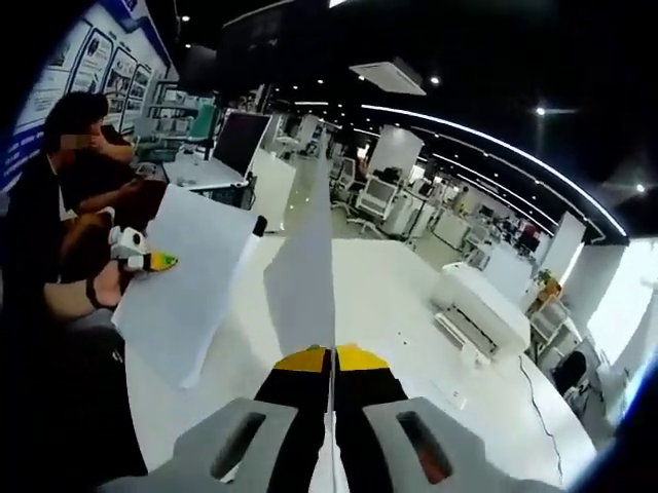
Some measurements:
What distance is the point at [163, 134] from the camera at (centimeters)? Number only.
298.4
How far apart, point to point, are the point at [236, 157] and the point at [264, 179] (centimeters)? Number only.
134.9
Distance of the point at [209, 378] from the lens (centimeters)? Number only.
26.0
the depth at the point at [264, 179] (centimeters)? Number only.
195.3
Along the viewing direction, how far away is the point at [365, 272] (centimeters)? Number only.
73.6
